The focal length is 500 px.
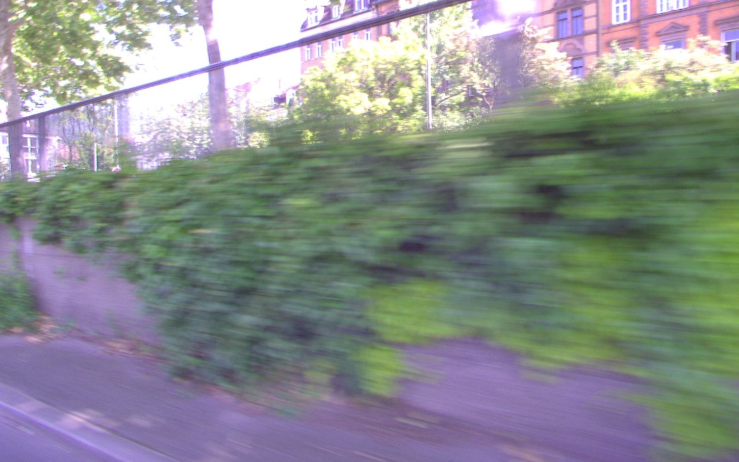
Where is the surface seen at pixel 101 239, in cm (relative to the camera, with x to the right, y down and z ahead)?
(-262, 8, 519)

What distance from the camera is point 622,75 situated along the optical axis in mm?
2608

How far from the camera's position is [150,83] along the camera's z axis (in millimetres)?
5383

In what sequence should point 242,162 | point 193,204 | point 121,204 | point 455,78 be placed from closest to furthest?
point 455,78, point 242,162, point 193,204, point 121,204

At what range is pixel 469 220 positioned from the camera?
2616mm

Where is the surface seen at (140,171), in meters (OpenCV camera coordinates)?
(-2.21, -0.56, 5.08)

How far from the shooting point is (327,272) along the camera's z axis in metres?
3.24

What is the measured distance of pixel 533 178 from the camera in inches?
98.6

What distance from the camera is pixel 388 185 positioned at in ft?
10.5

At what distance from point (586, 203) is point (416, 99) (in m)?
1.43

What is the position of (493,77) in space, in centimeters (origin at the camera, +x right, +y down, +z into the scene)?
(82, -97, 320)

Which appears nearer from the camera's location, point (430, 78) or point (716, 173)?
point (716, 173)

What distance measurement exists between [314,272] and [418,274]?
0.68 m

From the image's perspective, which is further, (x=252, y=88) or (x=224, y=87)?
(x=224, y=87)

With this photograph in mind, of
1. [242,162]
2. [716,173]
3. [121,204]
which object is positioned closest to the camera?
[716,173]

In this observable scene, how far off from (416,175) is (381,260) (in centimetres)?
57

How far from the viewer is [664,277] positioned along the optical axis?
6.94ft

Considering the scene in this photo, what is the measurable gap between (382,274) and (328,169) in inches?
31.0

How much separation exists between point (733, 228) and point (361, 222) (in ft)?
6.59

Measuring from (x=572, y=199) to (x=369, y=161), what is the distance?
124 cm

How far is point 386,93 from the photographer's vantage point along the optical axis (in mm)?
3604

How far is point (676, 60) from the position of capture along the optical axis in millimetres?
2474

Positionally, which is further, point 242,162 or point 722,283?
point 242,162
